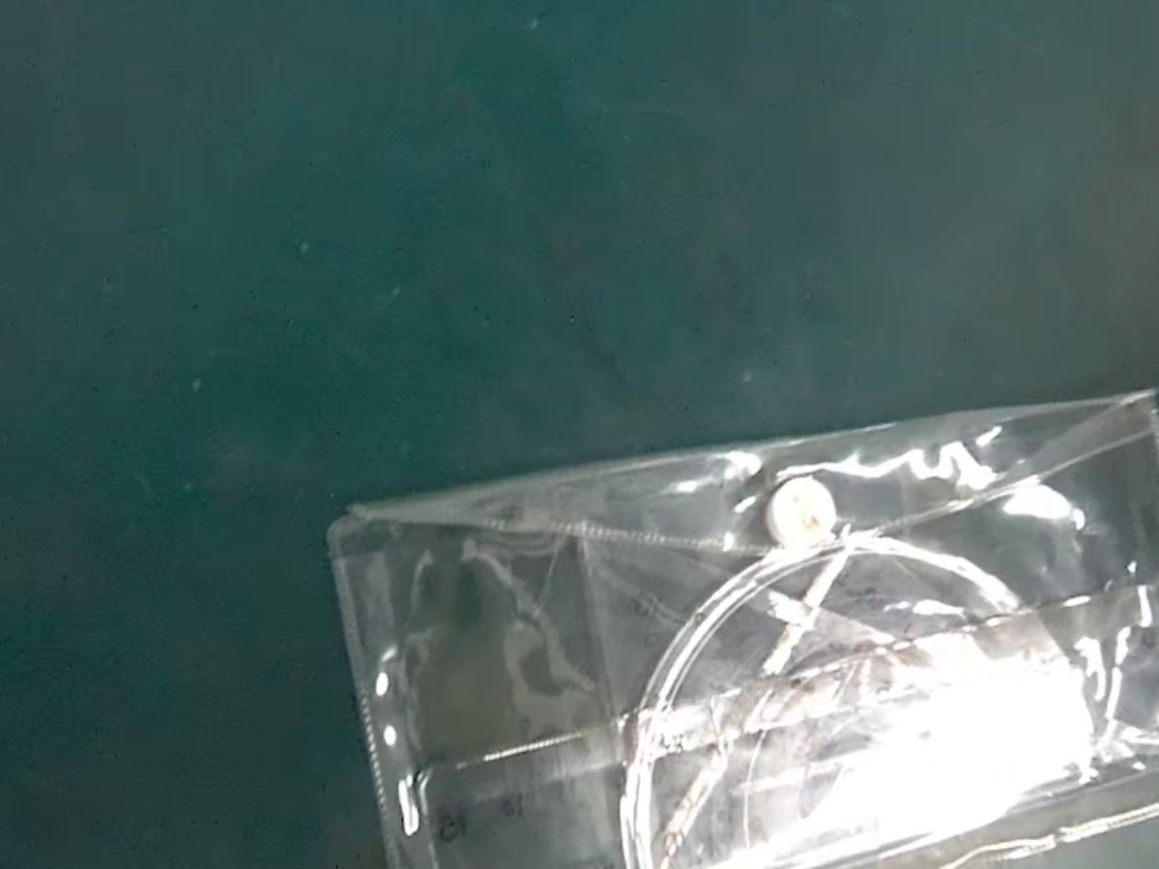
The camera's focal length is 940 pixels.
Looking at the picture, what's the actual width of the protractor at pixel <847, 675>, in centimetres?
Maybe 5.9cm.

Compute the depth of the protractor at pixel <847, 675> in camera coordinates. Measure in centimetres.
Estimated at 18.8cm.

